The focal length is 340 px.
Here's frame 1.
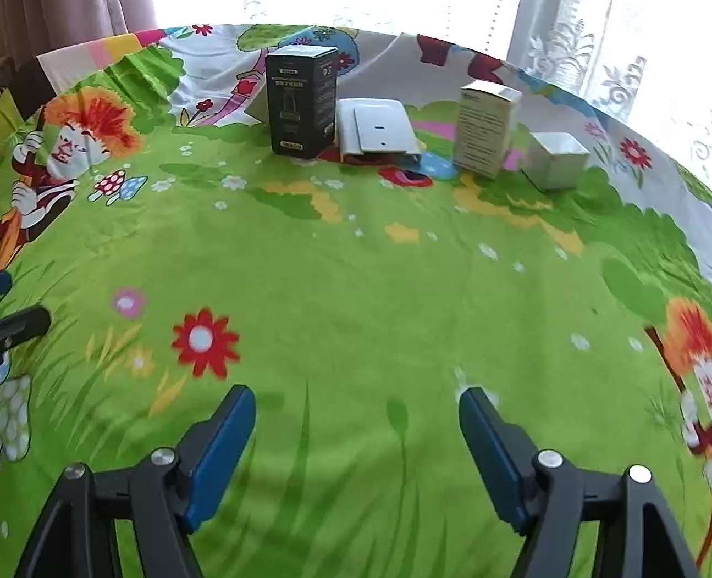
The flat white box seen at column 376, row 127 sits 0.244 meters from the camera.
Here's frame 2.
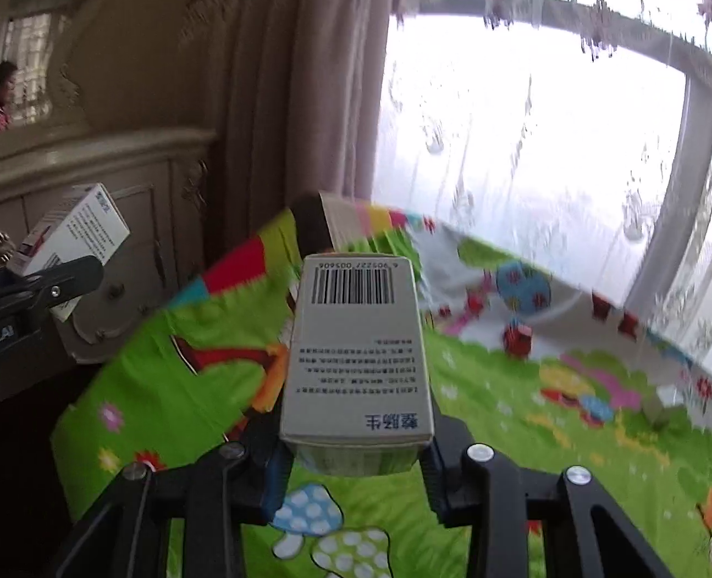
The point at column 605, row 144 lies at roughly 0.399 meters from the camera.
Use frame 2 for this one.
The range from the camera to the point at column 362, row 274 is 0.117 meters.
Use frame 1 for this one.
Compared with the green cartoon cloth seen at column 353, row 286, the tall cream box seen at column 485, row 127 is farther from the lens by 0.043 meters.
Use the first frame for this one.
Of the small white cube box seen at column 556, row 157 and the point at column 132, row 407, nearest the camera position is the point at column 132, row 407.
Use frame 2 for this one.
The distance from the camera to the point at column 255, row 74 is 0.481 meters.
